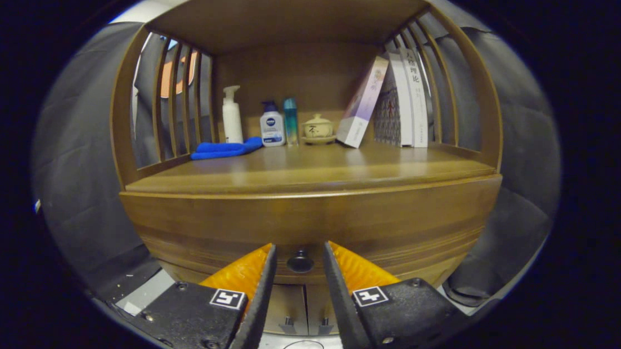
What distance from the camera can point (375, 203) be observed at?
0.478 ft

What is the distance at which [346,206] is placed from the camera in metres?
0.146

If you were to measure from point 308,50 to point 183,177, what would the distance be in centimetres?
49.3

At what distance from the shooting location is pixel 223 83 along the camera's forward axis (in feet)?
1.397

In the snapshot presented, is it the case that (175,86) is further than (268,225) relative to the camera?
Yes

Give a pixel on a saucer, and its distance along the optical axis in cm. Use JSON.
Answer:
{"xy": [319, 141], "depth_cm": 42.1}

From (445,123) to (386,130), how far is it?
0.508 ft

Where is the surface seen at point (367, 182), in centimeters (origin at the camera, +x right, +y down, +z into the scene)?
(5.0, 0.8, 14.9)

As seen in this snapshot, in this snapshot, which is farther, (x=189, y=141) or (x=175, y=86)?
(x=189, y=141)

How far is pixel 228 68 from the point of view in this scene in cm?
40.8

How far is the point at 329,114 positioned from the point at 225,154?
0.983 ft

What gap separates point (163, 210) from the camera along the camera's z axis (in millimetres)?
151

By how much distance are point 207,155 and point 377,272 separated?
385mm

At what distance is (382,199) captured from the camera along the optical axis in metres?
0.145

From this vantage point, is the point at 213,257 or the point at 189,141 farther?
the point at 189,141

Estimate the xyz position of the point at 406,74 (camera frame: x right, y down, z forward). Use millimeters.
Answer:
(206, -237, 274)

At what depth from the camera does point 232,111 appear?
1.287 ft

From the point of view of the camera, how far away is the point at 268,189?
0.499 feet
